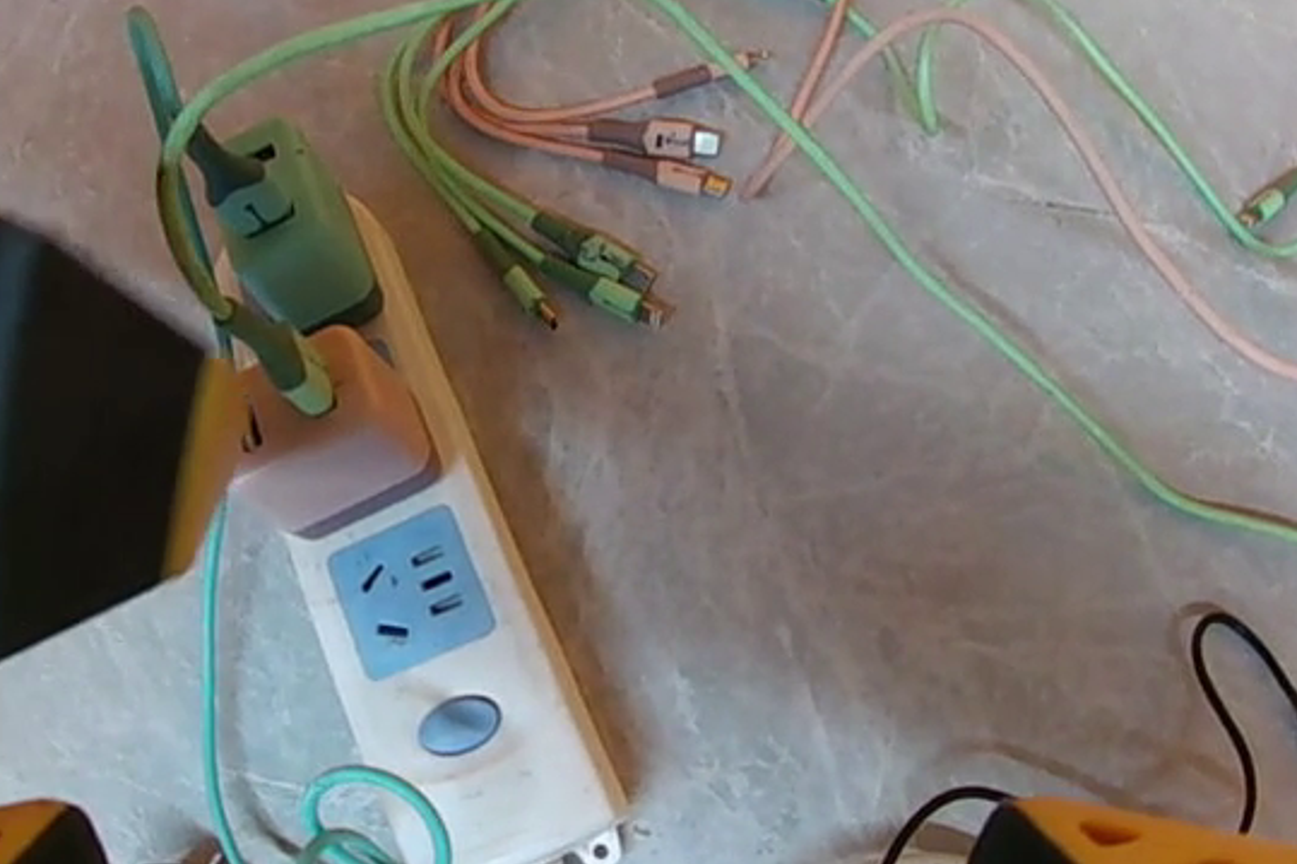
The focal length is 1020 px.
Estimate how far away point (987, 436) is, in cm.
25.2
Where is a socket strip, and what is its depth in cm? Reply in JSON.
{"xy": [453, 675], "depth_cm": 22.3}
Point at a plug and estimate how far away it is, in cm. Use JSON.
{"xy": [318, 472], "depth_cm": 21.0}
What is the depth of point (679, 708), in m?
0.239
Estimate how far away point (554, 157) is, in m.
0.309
